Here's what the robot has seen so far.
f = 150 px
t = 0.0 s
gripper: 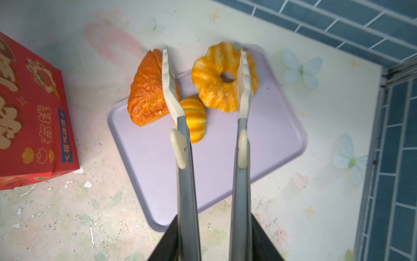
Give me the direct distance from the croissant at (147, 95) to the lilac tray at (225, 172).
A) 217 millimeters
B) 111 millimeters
A
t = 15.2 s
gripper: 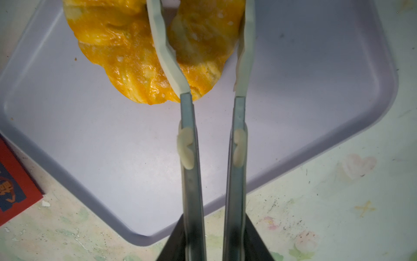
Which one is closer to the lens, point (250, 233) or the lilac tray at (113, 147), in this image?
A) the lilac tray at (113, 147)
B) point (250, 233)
B
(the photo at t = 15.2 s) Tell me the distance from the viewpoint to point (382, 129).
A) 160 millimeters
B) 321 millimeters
A
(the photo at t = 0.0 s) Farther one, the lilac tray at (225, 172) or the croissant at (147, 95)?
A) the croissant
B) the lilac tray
B
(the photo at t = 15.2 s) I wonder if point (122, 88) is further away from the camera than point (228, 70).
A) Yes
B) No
B
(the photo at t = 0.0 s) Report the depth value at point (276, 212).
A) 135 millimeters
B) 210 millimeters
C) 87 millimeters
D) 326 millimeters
D
